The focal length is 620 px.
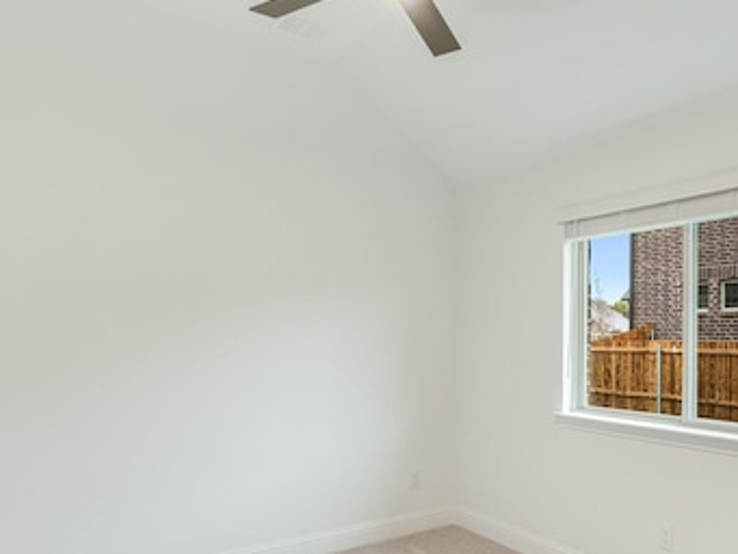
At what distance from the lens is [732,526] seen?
93.5 inches

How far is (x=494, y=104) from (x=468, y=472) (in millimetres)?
2358

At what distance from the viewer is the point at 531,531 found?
349cm

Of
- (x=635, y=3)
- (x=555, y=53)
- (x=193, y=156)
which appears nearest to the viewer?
(x=635, y=3)

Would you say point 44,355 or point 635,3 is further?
point 44,355

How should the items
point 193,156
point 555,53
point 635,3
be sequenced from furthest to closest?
point 193,156
point 555,53
point 635,3

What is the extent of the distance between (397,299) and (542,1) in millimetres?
2006

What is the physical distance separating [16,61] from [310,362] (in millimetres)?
1989

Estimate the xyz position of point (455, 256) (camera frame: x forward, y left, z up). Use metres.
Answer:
(4.31, -0.62, 0.14)

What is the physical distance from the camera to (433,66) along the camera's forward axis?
11.5 feet

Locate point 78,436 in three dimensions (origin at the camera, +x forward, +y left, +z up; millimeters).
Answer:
(3198, 1352, -778)

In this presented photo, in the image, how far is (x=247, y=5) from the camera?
3388 millimetres

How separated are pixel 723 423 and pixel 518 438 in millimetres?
1318

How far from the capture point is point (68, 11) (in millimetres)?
3363

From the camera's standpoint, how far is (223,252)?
3595mm

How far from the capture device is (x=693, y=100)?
8.76ft

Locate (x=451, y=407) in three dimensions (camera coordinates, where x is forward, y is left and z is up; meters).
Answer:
(4.22, -0.59, -0.92)

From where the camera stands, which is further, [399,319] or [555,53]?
[399,319]

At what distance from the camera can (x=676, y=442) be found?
265 cm

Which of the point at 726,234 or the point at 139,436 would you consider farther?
the point at 139,436

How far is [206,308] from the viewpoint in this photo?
11.6 ft

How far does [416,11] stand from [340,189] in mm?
1813

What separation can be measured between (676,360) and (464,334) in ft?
5.07
